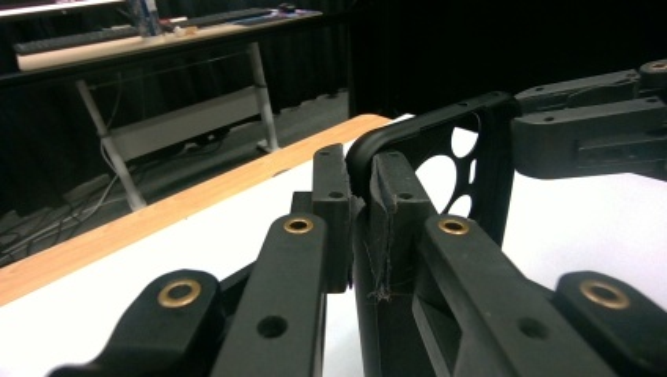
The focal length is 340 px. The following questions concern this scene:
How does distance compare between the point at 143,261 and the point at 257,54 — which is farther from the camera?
the point at 257,54

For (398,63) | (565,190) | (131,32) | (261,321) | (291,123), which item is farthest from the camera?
(291,123)

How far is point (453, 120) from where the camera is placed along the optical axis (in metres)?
0.13

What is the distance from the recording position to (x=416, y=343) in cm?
13.0

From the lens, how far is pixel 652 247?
0.981 feet

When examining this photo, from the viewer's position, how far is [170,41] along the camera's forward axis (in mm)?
1034

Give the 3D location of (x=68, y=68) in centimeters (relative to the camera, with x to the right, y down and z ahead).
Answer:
(-64.8, -29.6, 82.9)

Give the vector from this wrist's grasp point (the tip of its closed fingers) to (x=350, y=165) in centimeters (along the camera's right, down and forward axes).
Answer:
(-0.4, -1.0, 0.5)

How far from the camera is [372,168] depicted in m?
0.11

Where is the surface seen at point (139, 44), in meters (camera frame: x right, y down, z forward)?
(-0.583, -0.434, 1.018)

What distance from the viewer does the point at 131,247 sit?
357 mm

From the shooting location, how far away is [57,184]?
171.5 cm

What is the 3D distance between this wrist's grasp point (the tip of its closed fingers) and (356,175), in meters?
0.008

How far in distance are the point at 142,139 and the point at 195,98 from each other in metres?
0.50

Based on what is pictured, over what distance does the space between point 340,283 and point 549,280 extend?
264mm

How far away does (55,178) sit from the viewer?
170.4 cm

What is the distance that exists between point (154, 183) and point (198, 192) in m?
1.54

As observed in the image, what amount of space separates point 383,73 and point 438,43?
250 mm

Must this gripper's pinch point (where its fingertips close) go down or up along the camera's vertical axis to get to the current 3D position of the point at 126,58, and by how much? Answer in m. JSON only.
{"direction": "up", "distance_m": 0.349}

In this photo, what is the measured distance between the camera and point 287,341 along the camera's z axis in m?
0.05

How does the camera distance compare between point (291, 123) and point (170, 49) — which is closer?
point (170, 49)

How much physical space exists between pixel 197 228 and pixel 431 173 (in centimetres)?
28.4

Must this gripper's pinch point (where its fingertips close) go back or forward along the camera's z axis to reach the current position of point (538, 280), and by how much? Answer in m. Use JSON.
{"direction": "forward", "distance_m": 0.169}

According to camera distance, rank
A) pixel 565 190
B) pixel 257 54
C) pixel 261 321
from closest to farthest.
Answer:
pixel 261 321
pixel 565 190
pixel 257 54

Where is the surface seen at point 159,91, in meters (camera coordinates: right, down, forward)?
(-0.922, -0.517, 1.805)

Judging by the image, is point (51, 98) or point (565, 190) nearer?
point (565, 190)

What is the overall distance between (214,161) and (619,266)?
1.93 metres
